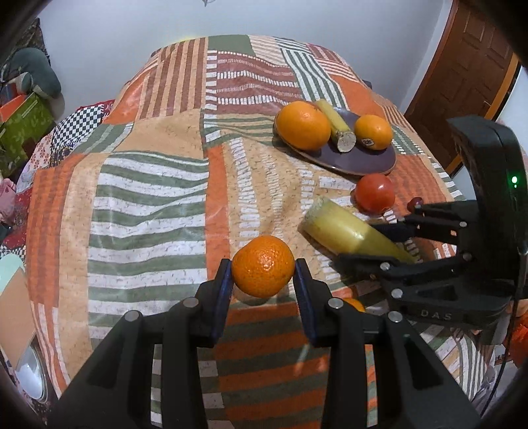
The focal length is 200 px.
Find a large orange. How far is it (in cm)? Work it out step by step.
Pixel: (263, 267)
Endpoints: (240, 288), (286, 244)
Apparent size = √((286 - 240)² + (288 - 244)²) = 64 px
Actual size ≈ 3.5 cm
Depth = focal length · actual size / apparent size = 200 · 3.5 / 64 = 10.9 cm
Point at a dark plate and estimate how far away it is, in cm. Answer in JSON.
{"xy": [362, 161], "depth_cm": 25.4}
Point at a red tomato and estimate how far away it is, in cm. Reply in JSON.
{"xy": [375, 195], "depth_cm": 18.7}
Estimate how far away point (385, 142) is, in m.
0.249
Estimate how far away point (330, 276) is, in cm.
15.8
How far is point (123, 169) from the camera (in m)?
0.168
